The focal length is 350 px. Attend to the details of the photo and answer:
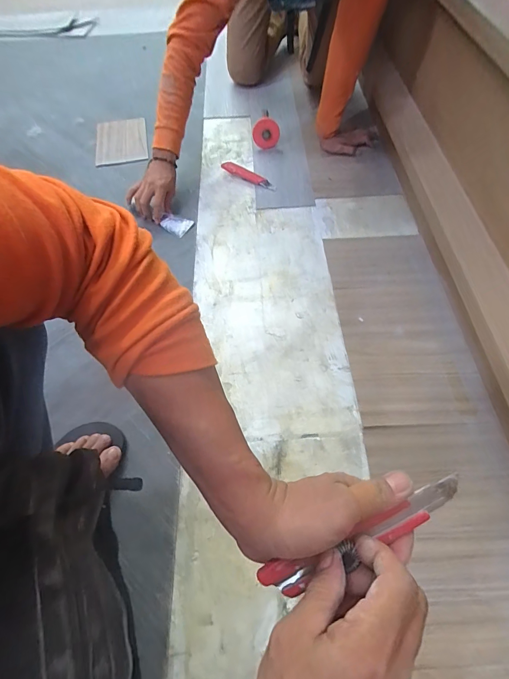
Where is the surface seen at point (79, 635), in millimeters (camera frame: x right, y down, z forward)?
(-100, 170, 198)

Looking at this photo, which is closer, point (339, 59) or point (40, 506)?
point (40, 506)

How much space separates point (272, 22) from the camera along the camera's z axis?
1108 millimetres

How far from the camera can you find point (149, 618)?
0.470 metres

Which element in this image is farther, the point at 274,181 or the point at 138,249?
the point at 274,181

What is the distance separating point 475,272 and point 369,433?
338mm

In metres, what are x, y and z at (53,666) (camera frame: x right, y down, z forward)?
(-0.107, 0.173, 0.183)

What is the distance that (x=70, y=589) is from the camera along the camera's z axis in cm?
20.8

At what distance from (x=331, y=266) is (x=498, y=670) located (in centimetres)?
69.2

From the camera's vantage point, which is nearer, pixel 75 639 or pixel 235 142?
pixel 75 639

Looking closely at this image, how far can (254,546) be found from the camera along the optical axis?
9.56 inches

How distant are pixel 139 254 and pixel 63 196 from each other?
0.057 metres

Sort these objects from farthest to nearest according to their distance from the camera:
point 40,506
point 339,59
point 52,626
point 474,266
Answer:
1. point 339,59
2. point 474,266
3. point 40,506
4. point 52,626

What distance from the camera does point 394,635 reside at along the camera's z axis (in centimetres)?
18.7

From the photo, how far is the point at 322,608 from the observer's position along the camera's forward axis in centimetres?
21.4

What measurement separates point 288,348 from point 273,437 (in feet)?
0.582

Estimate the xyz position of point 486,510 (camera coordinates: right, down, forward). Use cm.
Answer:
(35.0, 25.8, 52.2)

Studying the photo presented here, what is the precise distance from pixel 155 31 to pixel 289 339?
1.785m

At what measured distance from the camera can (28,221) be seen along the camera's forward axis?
19.9 cm

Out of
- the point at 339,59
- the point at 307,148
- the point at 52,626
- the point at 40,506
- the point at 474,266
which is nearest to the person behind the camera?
the point at 52,626

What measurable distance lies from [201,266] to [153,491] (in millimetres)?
490

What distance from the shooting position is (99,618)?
0.702 ft

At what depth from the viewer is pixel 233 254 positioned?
2.712 feet
